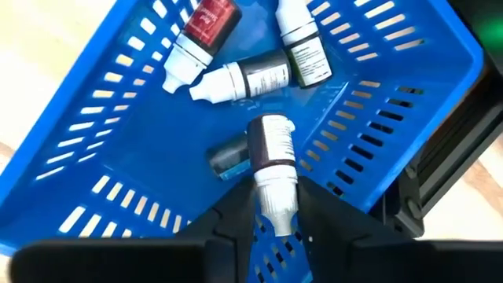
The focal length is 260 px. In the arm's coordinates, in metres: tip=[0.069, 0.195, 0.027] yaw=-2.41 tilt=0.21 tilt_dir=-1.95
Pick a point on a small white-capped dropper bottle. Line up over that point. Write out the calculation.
Small white-capped dropper bottle: at (270, 149)
Where the gripper would land: (276, 186)
Gap right in the picture ≈ -0.004 m
Gap up in the picture ≈ 0.017 m
Picture right, in the arm's axes = (cos(yaw), sin(yaw)) = (cos(-2.41), sin(-2.41)) = (-0.744, -0.668)
Picture up, in the arm's axes = (-sin(yaw), cos(yaw)) = (0.668, -0.744)
Move = gap right × picture right + gap up × picture up = -0.004 × (-0.744, -0.668) + 0.017 × (0.668, -0.744) = (0.014, -0.010) m
Goal = tip + move = (0.069, 0.195) + (0.014, -0.010) = (0.083, 0.185) m
Length of the move = √(0.014² + (-0.010)²) = 0.017 m
Already lined up (within 0.02 m)? 0.017 < 0.02, so yes
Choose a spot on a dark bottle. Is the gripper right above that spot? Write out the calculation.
Dark bottle: at (228, 157)
Where the gripper would land: (276, 186)
Gap right in the picture ≈ -0.018 m
Gap up in the picture ≈ 0.005 m
Picture right, in the arm's axes = (cos(yaw), sin(yaw)) = (cos(-2.41), sin(-2.41)) = (-0.744, -0.668)
Picture up, in the arm's axes = (-sin(yaw), cos(yaw)) = (0.668, -0.744)
Move = gap right × picture right + gap up × picture up = -0.018 × (-0.744, -0.668) + 0.005 × (0.668, -0.744) = (0.017, 0.008) m
Goal = tip + move = (0.069, 0.195) + (0.017, 0.008) = (0.086, 0.203) m
Length of the move = √(0.017² + 0.008²) = 0.019 m
Lined up (within 0.02 m)? 0.019 < 0.02, so yes
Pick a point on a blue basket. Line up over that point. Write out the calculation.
Blue basket: at (377, 102)
Where the gripper would land: (276, 186)
Gap right in the picture ≈ 0.055 m
Gap up in the picture ≈ 0.033 m
Picture right, in the arm's axes = (cos(yaw), sin(yaw)) = (cos(-2.41), sin(-2.41)) = (-0.744, -0.668)
Picture up, in the arm's axes = (-sin(yaw), cos(yaw)) = (0.668, -0.744)
Move = gap right × picture right + gap up × picture up = 0.055 × (-0.744, -0.668) + 0.033 × (0.668, -0.744) = (-0.019, -0.061) m
Goal = tip + move = (0.069, 0.195) + (-0.019, -0.061) = (0.050, 0.134) m
Length of the move = √((-0.019)² + (-0.061)²) = 0.064 m
Already lined up (within 0.02 m)? 0.064 ≥ 0.02, so no
